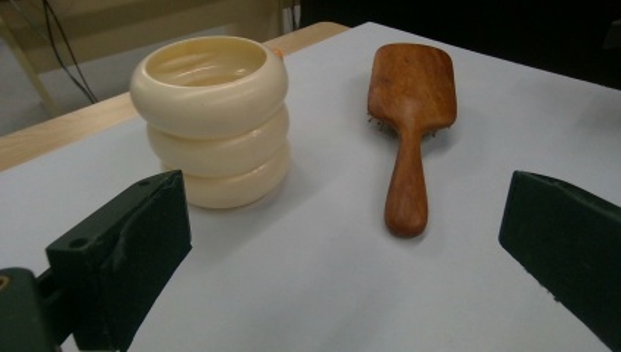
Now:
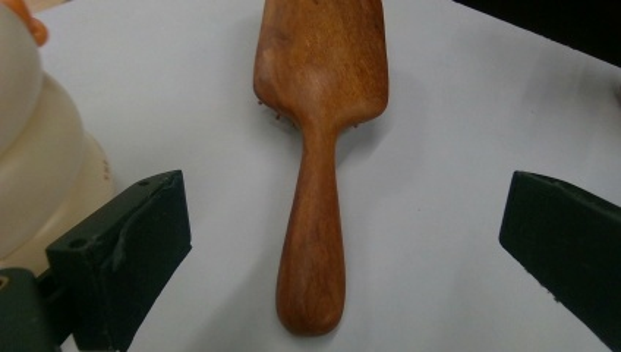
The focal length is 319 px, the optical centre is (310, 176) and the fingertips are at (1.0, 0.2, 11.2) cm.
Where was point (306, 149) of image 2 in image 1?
[402, 140]
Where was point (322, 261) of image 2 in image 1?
[414, 193]
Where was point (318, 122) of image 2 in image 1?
[410, 125]
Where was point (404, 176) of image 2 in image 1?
[471, 167]
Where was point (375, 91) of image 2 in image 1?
[447, 110]
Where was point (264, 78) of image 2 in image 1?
[374, 102]
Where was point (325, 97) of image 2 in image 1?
[414, 112]
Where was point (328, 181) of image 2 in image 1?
[417, 156]
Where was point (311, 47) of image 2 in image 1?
[404, 85]
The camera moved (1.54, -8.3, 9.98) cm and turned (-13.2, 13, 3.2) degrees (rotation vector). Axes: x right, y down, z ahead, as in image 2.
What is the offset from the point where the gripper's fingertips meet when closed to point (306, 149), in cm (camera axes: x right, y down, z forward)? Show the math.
Match in image 1: (402, 140)
Lens distortion: small
With the camera's turn undone = (402, 140) rotated by (13.2, -13, -3.2) degrees = (326, 62)
Shift in y = 62 - 149 = -87 px
Pixels from centre = 62 - 176 = -114 px
Depth = (focal length * move down - pixels from centre * move ahead) / shift = (319 * (-8.3) - (-114) * 9.98) / (-87) = (-2647.7 - (-1137.72)) / (-87) = -1509.98 / (-87) = 17.4 cm
Right of the camera = (x - centre x) * depth / focal length = (306 - 310) * 17.4 / 319 = -0.2 cm
Down from the camera = (y - centre y) * depth / focal length = (149 - 176) * 17.4 / 319 = -1.5 cm
Offset = (right, down, depth) - fingertips = (-0.2, -1.5, 17.4) - (1.0, 0.2, 11.2) = (-1.2, -1.7, 6.2) cm
Between the fingers? no
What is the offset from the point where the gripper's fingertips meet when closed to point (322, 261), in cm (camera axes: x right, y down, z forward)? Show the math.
Match in image 1: (414, 193)
Lens distortion: small
With the camera's turn undone = (414, 193) rotated by (13.2, -13, -3.2) degrees = (338, 116)
Shift in y = 116 - 261 = -145 px
Pixels from centre = 116 - 176 = -60 px
Depth = (focal length * move down - pixels from centre * move ahead) / shift = (319 * (-8.3) - (-60) * 9.98) / (-145) = (-2647.7 - (-598.8)) / (-145) = -2048.9 / (-145) = 14.1 cm
Right of the camera = (x - centre x) * depth / focal length = (322 - 310) * 14.1 / 319 = 0.5 cm
Down from the camera = (y - centre y) * depth / focal length = (261 - 176) * 14.1 / 319 = 3.8 cm
Offset = (right, down, depth) - fingertips = (0.5, 3.8, 14.1) - (1.0, 0.2, 11.2) = (-0.5, 3.6, 2.9) cm
Between the fingers? no
